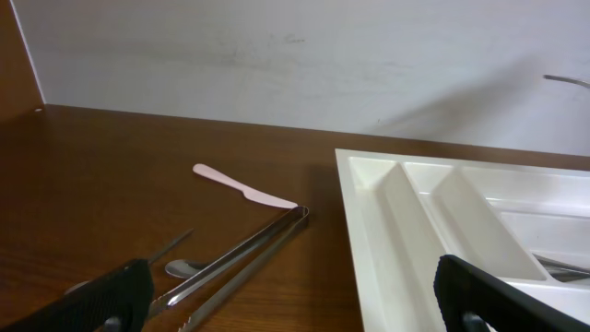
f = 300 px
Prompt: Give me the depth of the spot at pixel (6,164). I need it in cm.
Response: Somewhere near 42.8 centimetres.

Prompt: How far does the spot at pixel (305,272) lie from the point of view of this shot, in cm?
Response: Close to 30.2 centimetres.

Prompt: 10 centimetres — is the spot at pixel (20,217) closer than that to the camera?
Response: no

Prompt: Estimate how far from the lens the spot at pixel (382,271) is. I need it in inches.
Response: It's about 12.3 inches away.

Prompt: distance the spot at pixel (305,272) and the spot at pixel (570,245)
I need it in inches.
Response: I get 12.7 inches.

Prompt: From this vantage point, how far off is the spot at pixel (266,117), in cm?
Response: About 62.8 centimetres from the camera.

